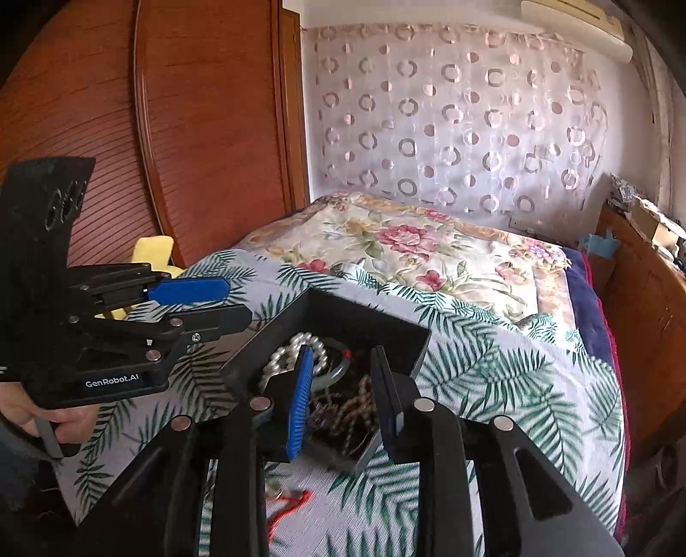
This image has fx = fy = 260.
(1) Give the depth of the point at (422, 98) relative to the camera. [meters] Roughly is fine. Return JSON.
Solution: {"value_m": 1.45}
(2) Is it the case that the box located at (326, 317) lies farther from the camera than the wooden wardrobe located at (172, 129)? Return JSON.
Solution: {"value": false}
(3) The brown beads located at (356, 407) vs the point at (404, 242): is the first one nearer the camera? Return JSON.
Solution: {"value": true}
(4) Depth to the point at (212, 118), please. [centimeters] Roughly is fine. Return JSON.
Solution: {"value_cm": 77}
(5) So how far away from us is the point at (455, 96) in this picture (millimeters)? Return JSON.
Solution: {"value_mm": 1333}
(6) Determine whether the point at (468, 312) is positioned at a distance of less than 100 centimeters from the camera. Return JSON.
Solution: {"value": true}
